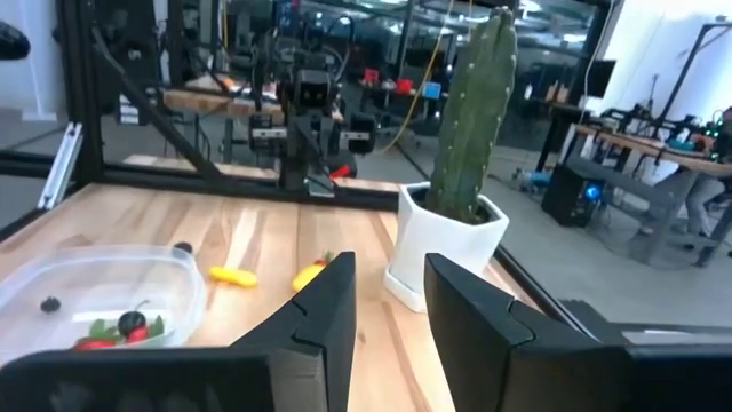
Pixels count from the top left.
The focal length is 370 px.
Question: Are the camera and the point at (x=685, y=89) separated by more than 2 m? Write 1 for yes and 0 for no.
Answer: 1

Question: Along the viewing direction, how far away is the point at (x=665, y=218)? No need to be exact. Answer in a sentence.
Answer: The camera is separated from the point at (x=665, y=218) by 2.9 m.

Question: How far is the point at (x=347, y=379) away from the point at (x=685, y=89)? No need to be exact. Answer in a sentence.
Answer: The Euclidean distance from the point at (x=347, y=379) to the point at (x=685, y=89) measures 5.0 m.

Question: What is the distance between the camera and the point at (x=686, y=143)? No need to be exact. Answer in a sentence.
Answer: From where the picture was taken, the point at (x=686, y=143) is about 3.1 m away.

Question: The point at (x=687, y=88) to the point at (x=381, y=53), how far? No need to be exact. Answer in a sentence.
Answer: The actual distance between the point at (x=687, y=88) and the point at (x=381, y=53) is close to 3.2 m.

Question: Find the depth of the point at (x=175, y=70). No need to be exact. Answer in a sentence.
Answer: From where the picture was taken, the point at (x=175, y=70) is about 1.9 m away.

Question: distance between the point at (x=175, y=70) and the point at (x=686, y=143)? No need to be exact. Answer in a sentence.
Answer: distance from the point at (x=175, y=70) to the point at (x=686, y=143) is roughly 3.9 m

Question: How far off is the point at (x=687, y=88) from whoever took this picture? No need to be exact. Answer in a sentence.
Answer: From the lens, the point at (x=687, y=88) is about 3.7 m away.

